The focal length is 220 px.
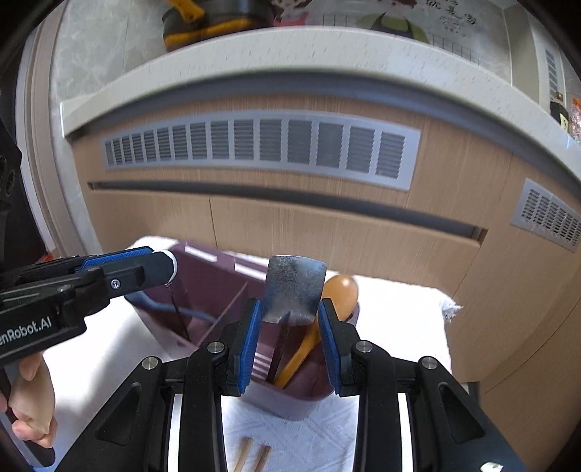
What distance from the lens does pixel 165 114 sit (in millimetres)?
269

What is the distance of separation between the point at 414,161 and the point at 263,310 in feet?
0.800

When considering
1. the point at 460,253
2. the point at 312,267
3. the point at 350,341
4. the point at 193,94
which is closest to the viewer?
the point at 350,341

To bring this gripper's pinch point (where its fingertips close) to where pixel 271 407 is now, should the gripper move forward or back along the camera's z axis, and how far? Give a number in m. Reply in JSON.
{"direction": "forward", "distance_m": 0.021}

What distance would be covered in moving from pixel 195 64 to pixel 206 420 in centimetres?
33.4

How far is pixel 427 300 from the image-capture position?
0.292 metres

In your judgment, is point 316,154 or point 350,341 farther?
point 316,154

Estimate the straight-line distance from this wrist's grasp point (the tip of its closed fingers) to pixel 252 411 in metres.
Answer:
0.138

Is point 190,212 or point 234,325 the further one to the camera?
point 190,212

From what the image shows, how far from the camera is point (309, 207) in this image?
0.311 m

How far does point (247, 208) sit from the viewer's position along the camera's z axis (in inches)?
13.06

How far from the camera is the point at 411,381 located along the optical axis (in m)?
0.060

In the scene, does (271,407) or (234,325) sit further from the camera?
(271,407)

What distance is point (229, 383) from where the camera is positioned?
0.064 metres

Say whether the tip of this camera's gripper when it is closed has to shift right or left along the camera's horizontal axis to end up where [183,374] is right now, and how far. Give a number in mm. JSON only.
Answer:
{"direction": "left", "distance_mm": 39}

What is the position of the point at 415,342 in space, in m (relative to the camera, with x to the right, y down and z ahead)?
(0.161, 0.123, 0.235)

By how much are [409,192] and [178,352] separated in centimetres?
31.1

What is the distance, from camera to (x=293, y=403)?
0.116 m

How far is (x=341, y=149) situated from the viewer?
9.78 inches

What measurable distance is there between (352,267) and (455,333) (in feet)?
1.009

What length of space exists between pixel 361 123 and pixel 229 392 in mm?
273

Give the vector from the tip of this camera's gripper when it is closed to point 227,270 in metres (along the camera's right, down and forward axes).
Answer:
(-0.055, -0.015, 0.061)

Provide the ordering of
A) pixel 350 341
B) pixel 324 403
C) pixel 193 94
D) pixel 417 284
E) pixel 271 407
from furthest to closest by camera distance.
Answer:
pixel 417 284 > pixel 193 94 > pixel 324 403 > pixel 271 407 > pixel 350 341

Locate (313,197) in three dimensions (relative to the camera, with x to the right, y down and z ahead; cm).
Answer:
(3.4, -6.7, 30.1)

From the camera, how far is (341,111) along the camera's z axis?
222 millimetres

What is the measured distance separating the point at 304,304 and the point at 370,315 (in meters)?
0.195

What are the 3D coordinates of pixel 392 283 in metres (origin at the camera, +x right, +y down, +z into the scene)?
(0.164, 0.059, 0.325)
